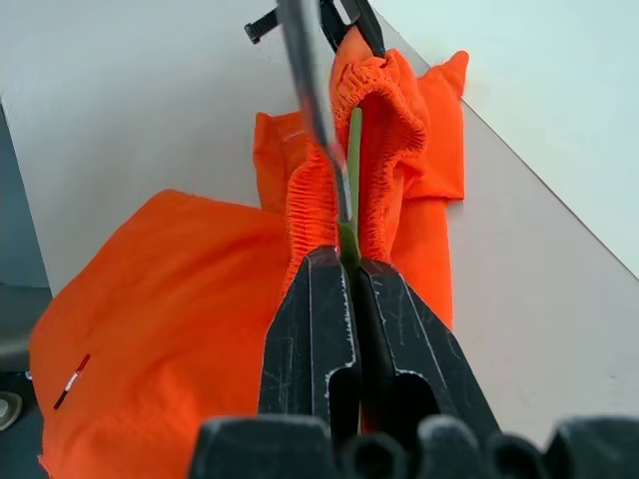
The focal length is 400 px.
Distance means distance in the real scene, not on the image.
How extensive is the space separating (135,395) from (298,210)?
171mm

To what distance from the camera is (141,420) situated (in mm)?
219

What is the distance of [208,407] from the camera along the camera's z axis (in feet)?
0.729

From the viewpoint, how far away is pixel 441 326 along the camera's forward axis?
0.067 m

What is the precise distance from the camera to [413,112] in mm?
131

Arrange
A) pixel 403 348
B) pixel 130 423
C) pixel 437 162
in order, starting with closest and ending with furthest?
1. pixel 403 348
2. pixel 130 423
3. pixel 437 162

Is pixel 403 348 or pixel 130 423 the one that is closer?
pixel 403 348

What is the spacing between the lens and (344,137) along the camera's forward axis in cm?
11.5

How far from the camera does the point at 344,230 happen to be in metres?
0.089

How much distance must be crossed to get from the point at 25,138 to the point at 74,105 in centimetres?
5.2

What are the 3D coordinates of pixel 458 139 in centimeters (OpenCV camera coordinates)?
(12.2, -8.4, 33.3)

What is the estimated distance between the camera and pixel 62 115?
35.5 cm

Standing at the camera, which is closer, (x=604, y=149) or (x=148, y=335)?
(x=148, y=335)

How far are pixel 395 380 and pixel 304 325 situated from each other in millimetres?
17

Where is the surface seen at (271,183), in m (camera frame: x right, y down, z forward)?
(-0.034, -0.042, 0.307)

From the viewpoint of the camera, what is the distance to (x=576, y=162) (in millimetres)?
354

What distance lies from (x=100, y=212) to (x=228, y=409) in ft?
0.606
